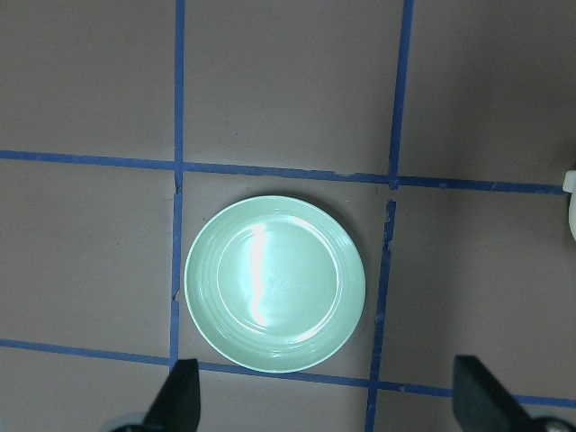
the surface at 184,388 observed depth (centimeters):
13
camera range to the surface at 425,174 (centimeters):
45
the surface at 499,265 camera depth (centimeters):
46
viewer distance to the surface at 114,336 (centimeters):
51
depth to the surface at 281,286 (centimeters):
48
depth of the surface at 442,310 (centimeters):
47
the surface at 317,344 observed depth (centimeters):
48
